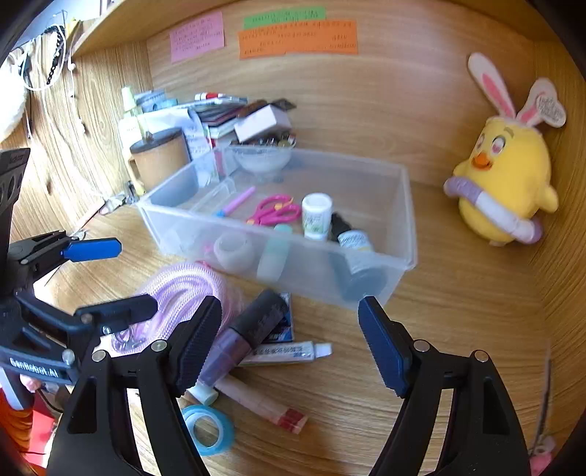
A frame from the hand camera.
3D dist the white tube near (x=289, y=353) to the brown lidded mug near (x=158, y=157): 0.298 m
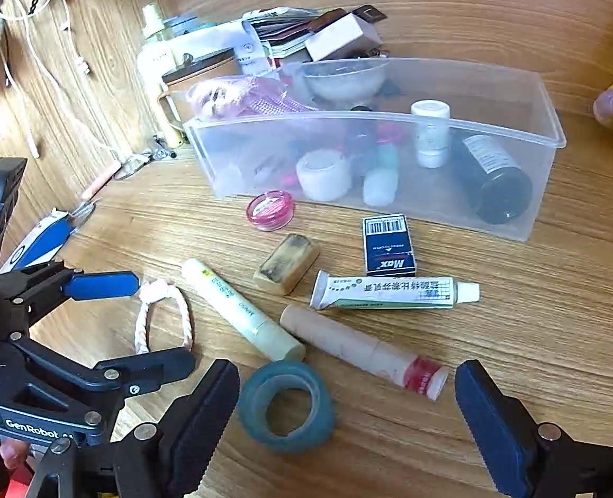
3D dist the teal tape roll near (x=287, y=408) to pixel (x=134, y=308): 0.143 m
